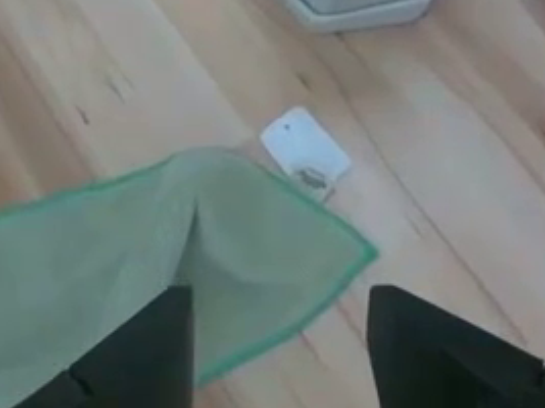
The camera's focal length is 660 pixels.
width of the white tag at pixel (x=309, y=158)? 3.3 cm.
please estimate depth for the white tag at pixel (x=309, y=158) 39.7 cm.
